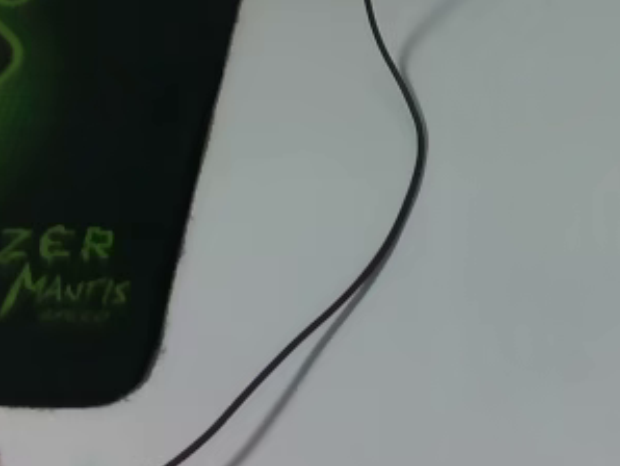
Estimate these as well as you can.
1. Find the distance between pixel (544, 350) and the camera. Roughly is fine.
~0.40 meters
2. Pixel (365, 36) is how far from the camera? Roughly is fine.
~0.50 meters
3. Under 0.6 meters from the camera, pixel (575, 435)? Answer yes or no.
yes
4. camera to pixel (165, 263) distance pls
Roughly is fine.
~0.45 meters
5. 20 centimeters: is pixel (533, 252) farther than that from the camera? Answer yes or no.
yes
